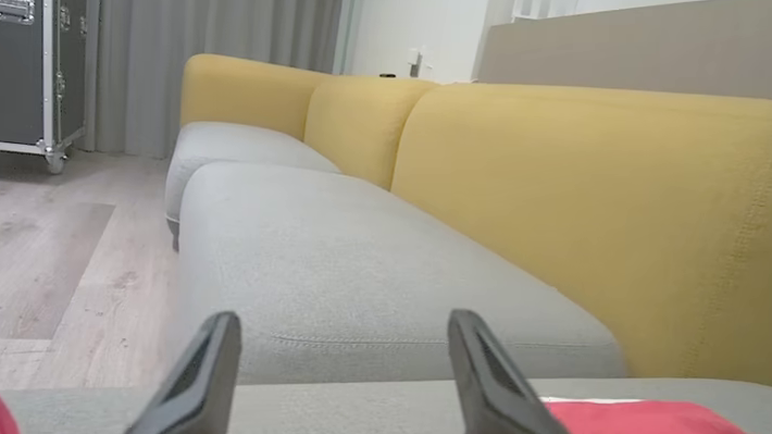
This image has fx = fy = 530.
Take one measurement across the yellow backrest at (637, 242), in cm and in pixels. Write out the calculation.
Physical size ≈ 41.4 cm
Endpoints: (625, 354), (654, 94)
Size in pixels = √((654 − 625)² + (354 − 94)²) = 262 px
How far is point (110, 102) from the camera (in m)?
3.17
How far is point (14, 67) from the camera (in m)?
2.07
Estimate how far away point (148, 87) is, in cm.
320.6
